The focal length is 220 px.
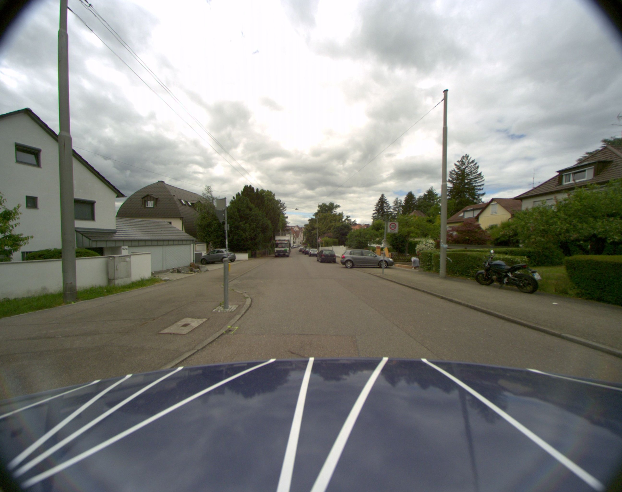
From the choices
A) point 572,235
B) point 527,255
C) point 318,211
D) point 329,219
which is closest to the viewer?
point 572,235

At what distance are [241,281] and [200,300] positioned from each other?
4157 millimetres

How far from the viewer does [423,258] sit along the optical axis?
14.2 metres

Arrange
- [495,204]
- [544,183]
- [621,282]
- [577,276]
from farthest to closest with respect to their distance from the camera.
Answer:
[495,204] > [544,183] > [577,276] > [621,282]

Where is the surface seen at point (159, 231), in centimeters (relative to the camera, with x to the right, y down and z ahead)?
(-1361, -150, 1953)

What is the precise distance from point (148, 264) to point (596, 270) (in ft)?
51.1

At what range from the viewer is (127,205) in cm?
2927

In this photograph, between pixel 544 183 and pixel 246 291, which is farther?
pixel 544 183

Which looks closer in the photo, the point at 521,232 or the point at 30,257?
the point at 521,232

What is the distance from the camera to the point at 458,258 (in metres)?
10.7

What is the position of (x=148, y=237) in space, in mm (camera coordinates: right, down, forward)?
(-12869, -869, 17199)

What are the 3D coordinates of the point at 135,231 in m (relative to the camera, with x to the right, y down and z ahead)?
(-13.95, -1.35, 17.25)

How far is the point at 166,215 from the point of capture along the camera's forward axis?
28683 mm

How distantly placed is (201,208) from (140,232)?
11.2 metres

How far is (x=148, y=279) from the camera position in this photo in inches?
395

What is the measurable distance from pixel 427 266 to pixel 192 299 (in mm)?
13202

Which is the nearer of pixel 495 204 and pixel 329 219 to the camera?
pixel 495 204

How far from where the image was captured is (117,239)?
1477cm

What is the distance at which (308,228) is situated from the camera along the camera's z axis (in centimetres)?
6271

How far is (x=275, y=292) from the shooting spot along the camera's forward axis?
8010 mm

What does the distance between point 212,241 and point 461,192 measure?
71.2 m

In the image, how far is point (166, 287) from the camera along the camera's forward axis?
29.0 feet

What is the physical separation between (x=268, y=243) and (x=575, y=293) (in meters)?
45.7
